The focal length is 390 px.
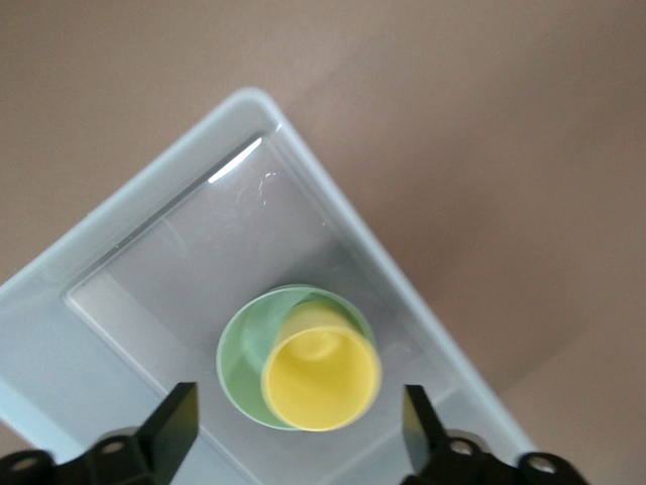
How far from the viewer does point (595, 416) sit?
0.398 m

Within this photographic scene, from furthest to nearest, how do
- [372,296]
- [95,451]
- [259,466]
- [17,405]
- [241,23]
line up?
[259,466]
[372,296]
[241,23]
[17,405]
[95,451]

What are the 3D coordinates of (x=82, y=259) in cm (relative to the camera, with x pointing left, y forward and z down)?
(17.3, 27.6, 0.9)

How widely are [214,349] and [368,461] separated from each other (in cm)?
18.4

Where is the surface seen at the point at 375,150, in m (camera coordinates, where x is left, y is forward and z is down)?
(-0.041, 0.323, -0.080)

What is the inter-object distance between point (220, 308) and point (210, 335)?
2.7 centimetres

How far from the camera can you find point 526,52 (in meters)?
0.317

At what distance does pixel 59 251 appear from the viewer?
22.0cm

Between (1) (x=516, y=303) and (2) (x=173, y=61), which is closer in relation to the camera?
(2) (x=173, y=61)

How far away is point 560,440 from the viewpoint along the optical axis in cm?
40.1

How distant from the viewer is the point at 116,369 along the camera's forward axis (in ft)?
1.078

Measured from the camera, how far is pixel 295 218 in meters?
0.328

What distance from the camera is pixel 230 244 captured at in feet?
1.075

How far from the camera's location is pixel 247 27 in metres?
0.296

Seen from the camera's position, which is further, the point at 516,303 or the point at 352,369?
the point at 516,303

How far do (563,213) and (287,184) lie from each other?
9.75 inches

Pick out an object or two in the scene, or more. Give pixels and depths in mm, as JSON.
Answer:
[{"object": "bowl", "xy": [243, 349], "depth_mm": 348}, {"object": "cup", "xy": [321, 379], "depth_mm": 301}]
